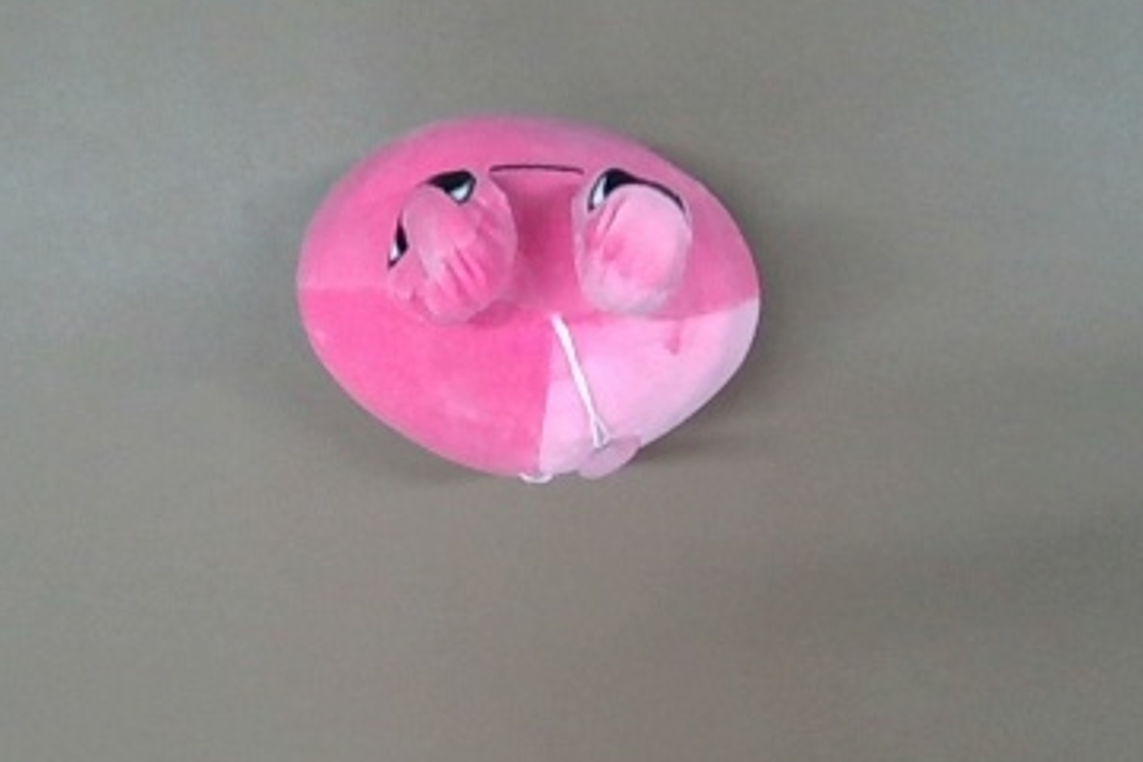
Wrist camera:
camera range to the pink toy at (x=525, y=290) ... 44.4 cm
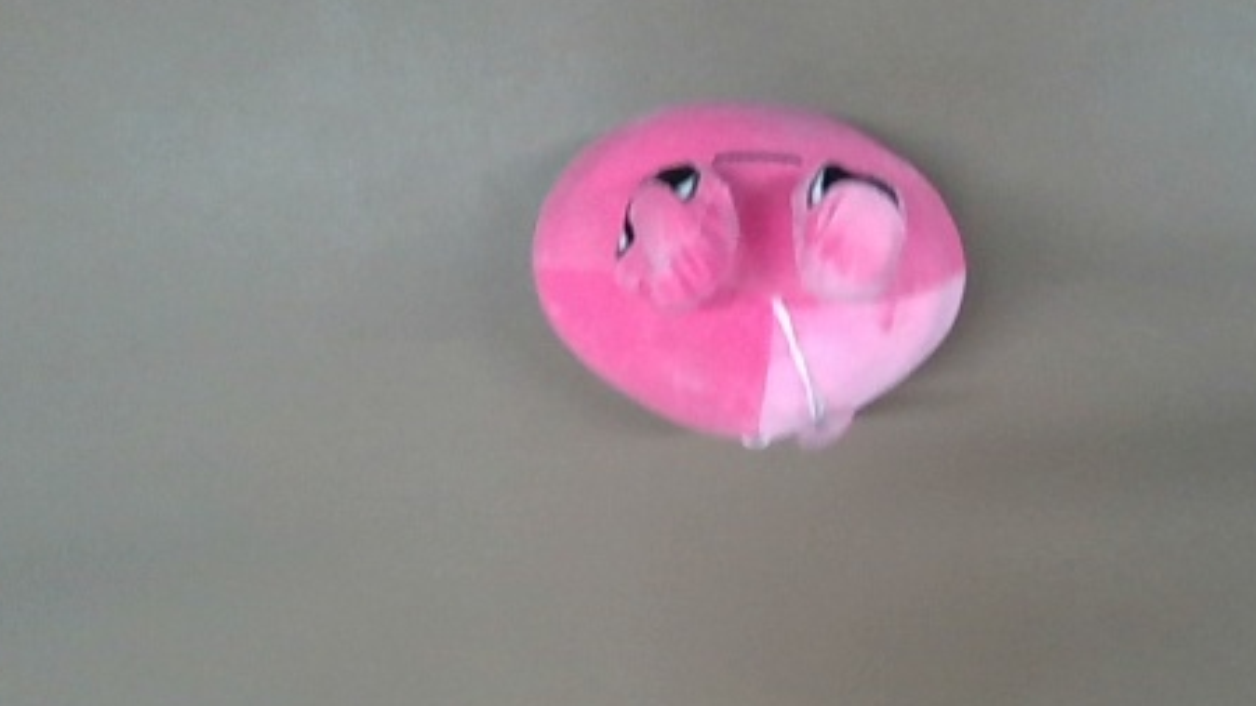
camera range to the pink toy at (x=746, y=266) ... 41.1 cm
